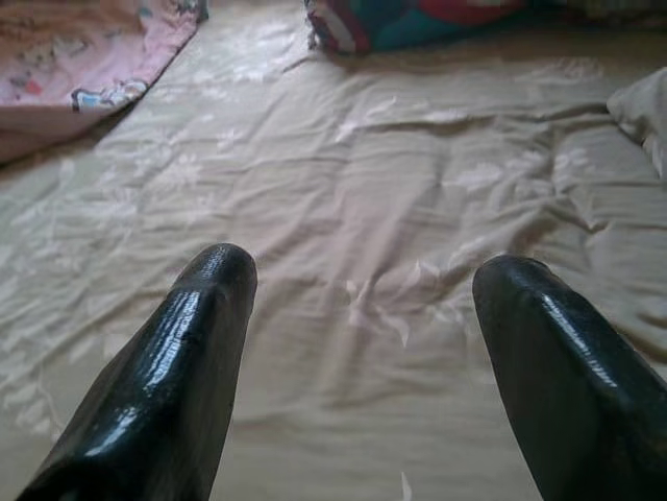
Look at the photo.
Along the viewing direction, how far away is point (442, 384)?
Roughly 0.353 metres from the viewpoint.
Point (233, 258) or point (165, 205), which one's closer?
Point (233, 258) is closest.
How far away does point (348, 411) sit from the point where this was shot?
I'd say 0.347 metres.
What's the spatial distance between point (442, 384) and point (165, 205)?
The distance is about 0.430 metres.
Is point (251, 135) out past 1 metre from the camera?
No.
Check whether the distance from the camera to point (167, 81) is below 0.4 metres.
No.
